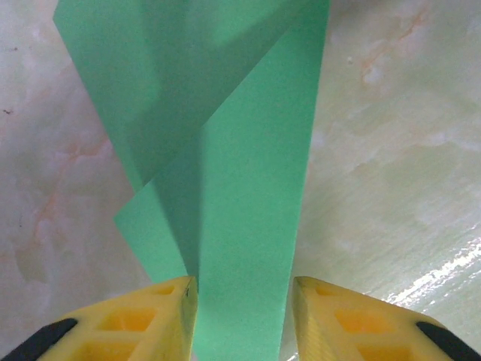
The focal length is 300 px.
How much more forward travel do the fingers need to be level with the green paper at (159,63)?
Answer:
about 0.06 metres
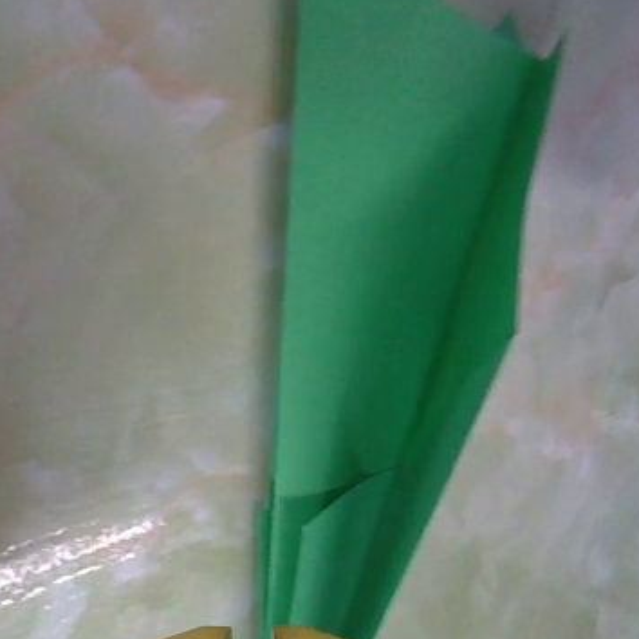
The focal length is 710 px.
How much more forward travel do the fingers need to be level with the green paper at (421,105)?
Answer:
about 0.09 metres
